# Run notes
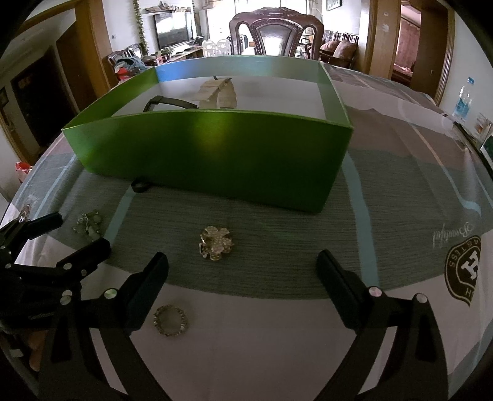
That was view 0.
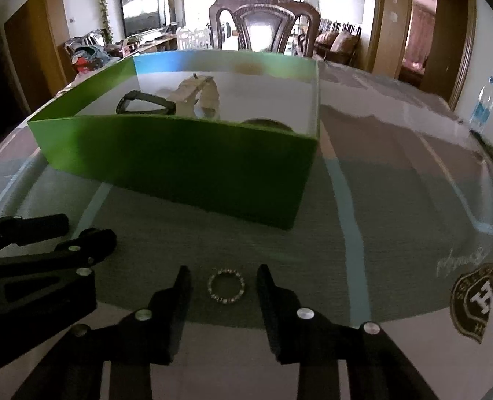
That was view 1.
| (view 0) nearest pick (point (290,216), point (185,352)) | point (185,352) |
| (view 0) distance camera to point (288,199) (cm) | 13 |
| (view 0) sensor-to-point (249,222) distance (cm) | 14 |
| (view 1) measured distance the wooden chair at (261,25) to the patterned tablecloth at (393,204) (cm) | 90 |
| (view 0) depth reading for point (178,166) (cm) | 13 |
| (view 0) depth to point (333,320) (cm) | 9 |
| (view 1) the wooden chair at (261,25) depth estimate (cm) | 72 |
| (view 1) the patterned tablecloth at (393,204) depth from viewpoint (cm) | 18 |
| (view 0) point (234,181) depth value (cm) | 13 |
